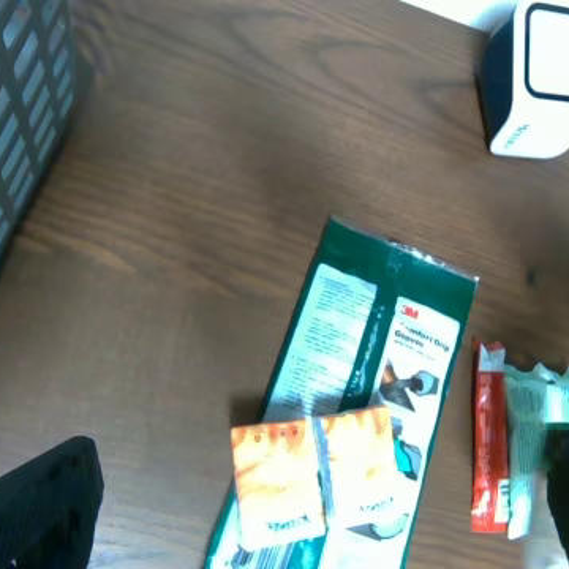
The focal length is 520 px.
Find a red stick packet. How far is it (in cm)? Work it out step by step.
Pixel: (492, 508)
Endpoints: (489, 345), (489, 531)
Size in the image = 531 - 345 = 186 px
Real size ≈ 14.5 cm
Distance from the camera = focal length * real size / size in the image = 520 * 14.5 / 186 = 40.5 cm
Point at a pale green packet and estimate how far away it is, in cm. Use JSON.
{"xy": [547, 395], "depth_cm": 41.3}
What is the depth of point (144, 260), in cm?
38.7
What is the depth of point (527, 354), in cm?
45.1
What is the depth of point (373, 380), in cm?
39.6
